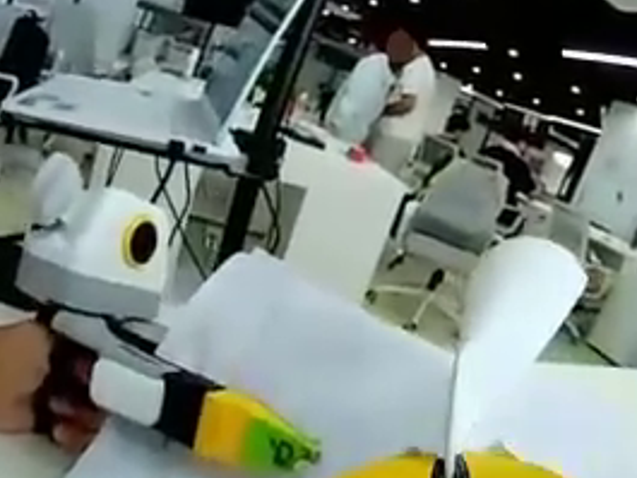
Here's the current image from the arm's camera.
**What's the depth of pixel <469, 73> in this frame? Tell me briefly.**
Around 5.25 meters.

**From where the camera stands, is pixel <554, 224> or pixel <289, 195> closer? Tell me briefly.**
Closer: pixel <289, 195>

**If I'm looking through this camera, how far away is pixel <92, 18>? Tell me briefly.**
Somewhere near 3.81 meters.

